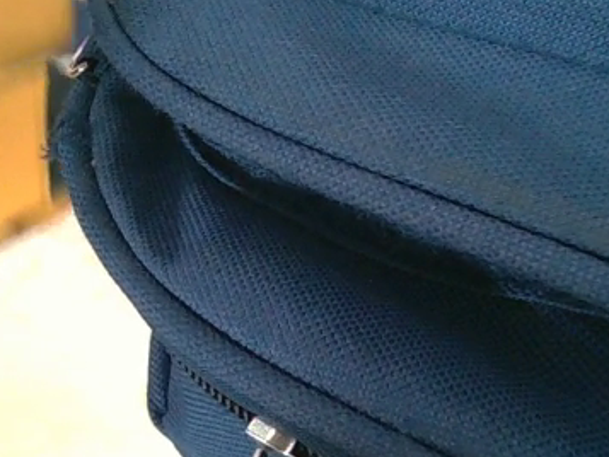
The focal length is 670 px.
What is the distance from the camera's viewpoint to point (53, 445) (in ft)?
0.941

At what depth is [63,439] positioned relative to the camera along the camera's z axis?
0.934 feet

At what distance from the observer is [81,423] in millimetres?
281

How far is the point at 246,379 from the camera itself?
0.077 meters

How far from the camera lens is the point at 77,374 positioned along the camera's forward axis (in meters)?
0.285

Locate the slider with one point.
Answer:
[277, 439]

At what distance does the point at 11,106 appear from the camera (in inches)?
5.38

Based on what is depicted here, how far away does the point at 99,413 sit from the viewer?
10.90 inches
